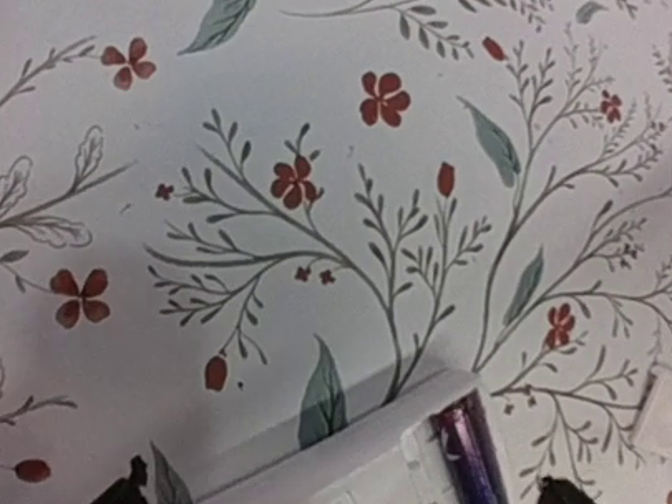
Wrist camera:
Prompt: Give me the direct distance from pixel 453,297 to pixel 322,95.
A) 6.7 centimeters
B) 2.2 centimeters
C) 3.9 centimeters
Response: A

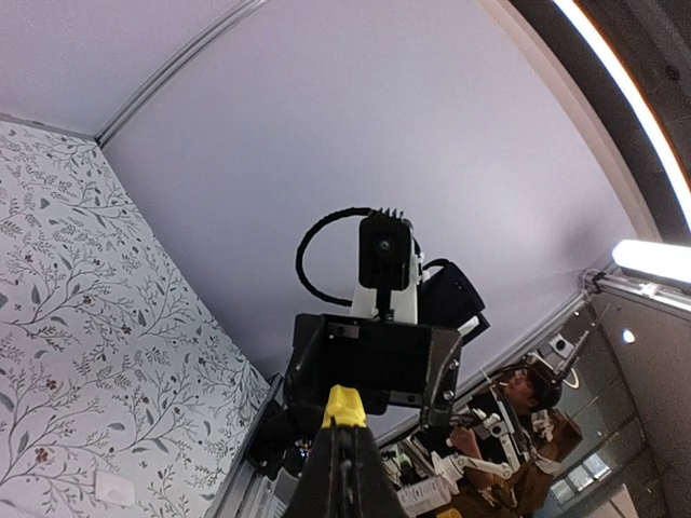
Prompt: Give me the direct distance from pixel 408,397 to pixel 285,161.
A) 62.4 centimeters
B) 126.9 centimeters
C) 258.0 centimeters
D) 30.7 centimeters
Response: A

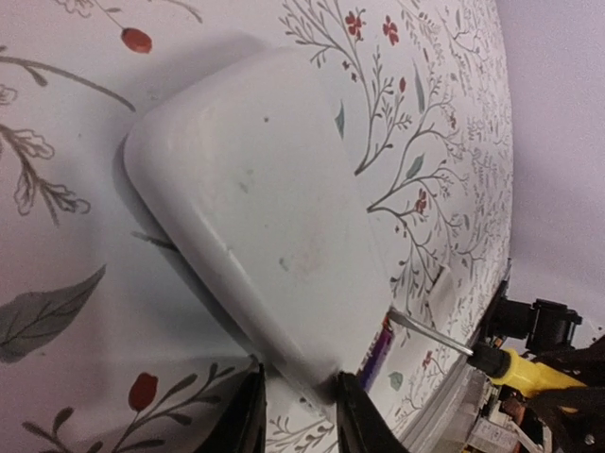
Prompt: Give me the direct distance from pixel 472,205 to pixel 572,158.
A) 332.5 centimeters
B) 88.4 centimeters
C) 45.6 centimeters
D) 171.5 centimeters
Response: C

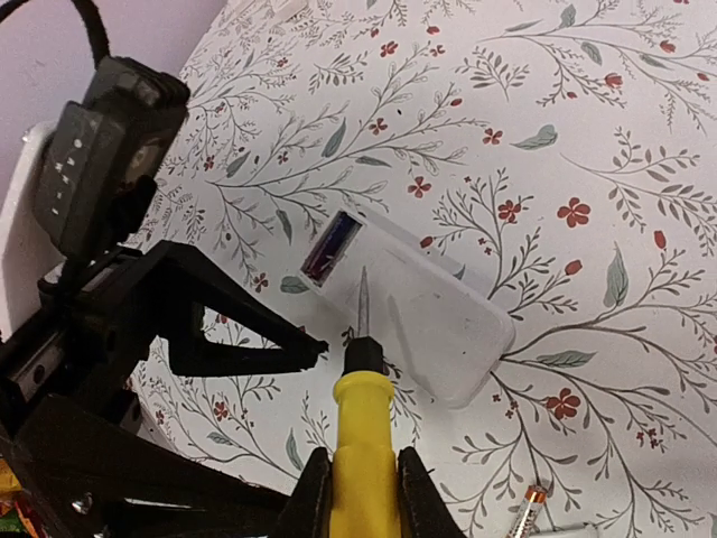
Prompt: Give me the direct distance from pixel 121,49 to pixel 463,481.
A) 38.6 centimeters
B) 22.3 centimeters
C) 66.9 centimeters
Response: C

